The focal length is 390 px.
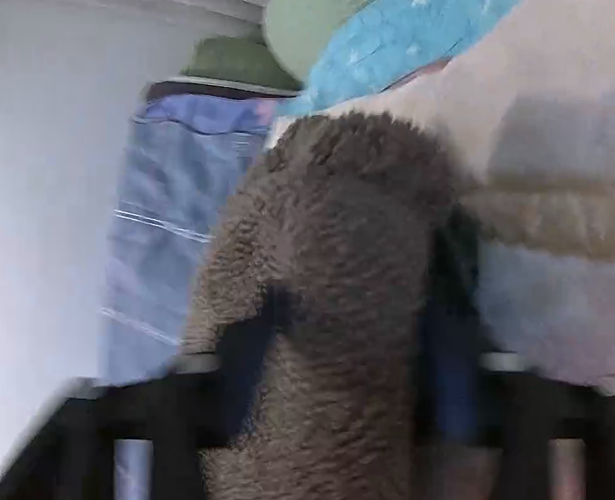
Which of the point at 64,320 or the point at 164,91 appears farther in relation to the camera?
the point at 64,320

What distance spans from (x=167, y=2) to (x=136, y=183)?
22.85 inches

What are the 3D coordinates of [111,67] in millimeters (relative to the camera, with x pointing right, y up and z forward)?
(-659, 556, 1036)

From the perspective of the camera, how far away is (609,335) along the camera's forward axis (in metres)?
0.096

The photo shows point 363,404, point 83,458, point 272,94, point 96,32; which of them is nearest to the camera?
point 83,458

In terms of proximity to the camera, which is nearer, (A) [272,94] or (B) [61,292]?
(A) [272,94]

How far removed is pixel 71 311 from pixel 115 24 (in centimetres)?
95.0

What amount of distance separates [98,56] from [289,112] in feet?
2.508

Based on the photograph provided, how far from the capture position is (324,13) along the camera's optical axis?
550 millimetres

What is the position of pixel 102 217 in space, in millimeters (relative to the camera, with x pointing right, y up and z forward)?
(-643, 79, 1079)

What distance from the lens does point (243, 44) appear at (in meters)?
0.962

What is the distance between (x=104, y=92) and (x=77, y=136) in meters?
0.163

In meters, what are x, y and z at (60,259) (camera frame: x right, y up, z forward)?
(-0.798, -0.061, 1.063)

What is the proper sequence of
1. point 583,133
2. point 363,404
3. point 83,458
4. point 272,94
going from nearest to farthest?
point 83,458
point 363,404
point 583,133
point 272,94

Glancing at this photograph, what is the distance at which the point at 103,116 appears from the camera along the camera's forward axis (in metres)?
1.052

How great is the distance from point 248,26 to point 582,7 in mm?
1109

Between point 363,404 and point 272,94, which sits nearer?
point 363,404

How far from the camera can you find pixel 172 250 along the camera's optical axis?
3.134 feet

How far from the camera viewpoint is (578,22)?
114mm

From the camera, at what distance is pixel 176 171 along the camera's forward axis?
932mm

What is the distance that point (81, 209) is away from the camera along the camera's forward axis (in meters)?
1.062

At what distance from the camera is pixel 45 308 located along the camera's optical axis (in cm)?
106.7

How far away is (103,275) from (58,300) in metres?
0.205
